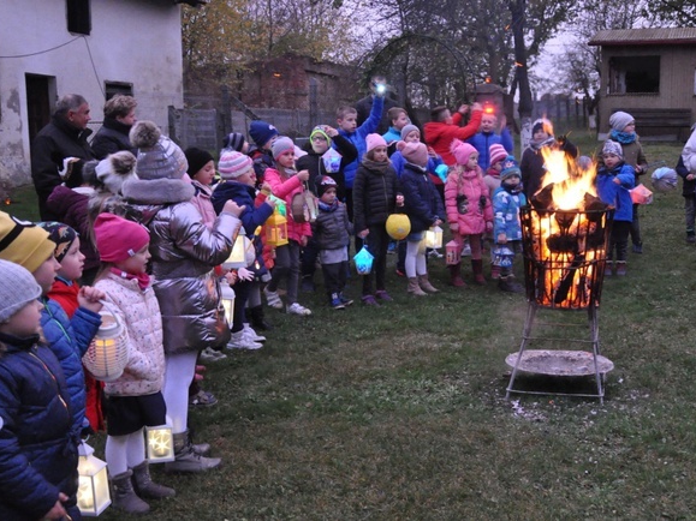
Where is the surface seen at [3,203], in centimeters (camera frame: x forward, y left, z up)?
(1368, 571, 95)

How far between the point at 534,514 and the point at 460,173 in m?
5.34

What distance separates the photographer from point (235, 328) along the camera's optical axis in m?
6.74

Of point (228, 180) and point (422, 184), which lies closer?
point (228, 180)

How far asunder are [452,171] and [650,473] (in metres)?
5.05

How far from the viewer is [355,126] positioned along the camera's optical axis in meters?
9.72

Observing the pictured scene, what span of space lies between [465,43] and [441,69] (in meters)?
3.31

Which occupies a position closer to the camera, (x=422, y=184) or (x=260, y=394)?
(x=260, y=394)

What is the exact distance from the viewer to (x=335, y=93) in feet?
104

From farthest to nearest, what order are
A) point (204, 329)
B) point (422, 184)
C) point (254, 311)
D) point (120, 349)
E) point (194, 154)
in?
point (422, 184)
point (254, 311)
point (194, 154)
point (204, 329)
point (120, 349)

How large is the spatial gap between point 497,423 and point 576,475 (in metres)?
0.80

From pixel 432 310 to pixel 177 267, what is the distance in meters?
4.04

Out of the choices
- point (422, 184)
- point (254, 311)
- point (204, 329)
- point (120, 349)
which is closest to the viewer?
point (120, 349)

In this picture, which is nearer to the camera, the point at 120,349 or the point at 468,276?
the point at 120,349

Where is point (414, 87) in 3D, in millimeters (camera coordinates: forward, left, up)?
(17245, -1392, 3657)

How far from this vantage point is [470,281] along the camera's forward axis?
921 centimetres

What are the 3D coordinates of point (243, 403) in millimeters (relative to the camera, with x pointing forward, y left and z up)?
(5423, 689, -947)

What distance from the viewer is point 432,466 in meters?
4.38

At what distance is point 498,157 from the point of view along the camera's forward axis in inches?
357

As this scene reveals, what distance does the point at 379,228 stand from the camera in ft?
27.3

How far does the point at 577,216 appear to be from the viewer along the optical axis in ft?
16.5

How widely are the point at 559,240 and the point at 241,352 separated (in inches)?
110

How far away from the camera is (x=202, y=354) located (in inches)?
256
